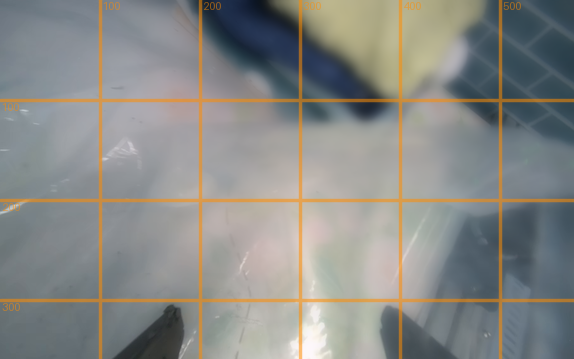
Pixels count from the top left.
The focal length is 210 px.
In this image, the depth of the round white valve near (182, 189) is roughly twenty-four centimetres.
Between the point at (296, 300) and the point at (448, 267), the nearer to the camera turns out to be the point at (296, 300).
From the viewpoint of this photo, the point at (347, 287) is twenty-four centimetres away.
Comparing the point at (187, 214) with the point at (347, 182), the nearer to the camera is the point at (187, 214).
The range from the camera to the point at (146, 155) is twenty-four centimetres.
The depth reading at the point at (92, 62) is twenty-seven centimetres.
